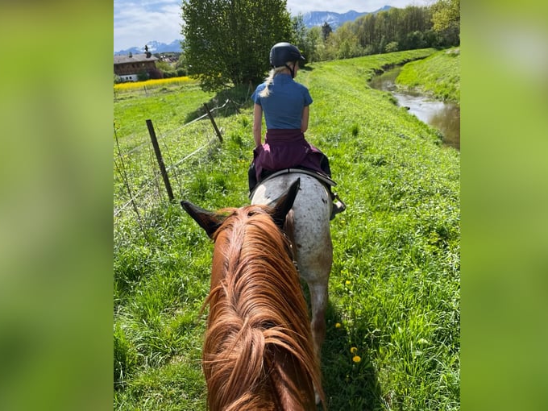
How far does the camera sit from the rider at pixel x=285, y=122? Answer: Roughly 268 cm.
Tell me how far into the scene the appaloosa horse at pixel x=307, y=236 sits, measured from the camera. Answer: It's roughly 243 cm from the lens.
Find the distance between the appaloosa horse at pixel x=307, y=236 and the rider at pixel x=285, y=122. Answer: I'd say 80 cm.
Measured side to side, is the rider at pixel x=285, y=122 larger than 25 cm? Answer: yes
